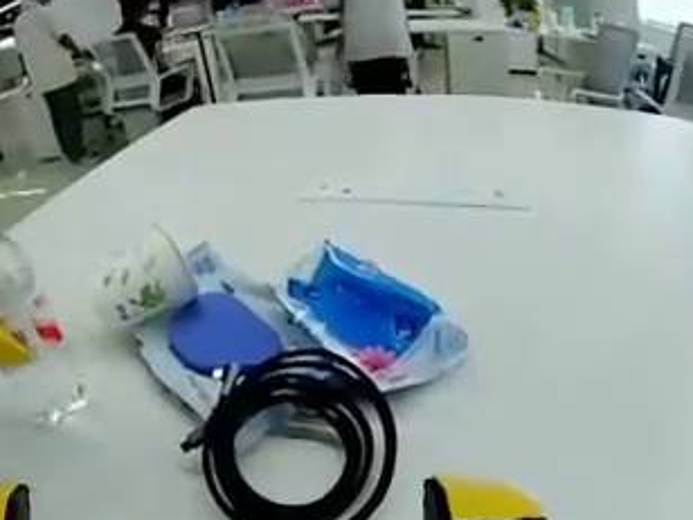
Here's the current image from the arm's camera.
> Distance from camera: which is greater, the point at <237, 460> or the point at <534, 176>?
point at <534, 176>
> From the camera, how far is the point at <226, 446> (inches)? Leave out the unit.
9.9
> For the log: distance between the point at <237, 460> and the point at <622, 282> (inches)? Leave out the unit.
15.1
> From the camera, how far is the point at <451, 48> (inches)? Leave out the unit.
112.4
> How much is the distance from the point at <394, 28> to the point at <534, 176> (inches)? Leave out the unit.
89.1
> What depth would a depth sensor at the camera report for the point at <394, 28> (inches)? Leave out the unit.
100.3
